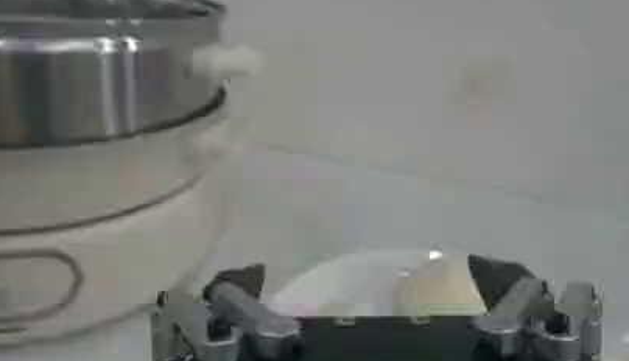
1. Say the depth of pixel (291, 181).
Pixel (291, 181) sits 26.1 in from the camera.
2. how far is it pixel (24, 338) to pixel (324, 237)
As the crow flies, pixel (24, 338) to pixel (324, 237) is 11.0 in.
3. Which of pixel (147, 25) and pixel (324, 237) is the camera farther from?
Of pixel (147, 25) and pixel (324, 237), the more distant from the viewpoint is pixel (324, 237).
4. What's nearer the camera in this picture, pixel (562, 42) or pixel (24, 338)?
Comparing pixel (562, 42) and pixel (24, 338), the smaller distance from the camera belongs to pixel (24, 338).
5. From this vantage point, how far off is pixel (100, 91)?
Pixel (100, 91) has a depth from the camera of 12.7 in.
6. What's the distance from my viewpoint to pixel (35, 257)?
From the viewpoint of this photo, pixel (35, 257) is 13.5 in away.
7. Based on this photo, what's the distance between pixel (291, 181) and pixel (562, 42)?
distance from pixel (291, 181) to pixel (562, 42) is roughly 14.8 in
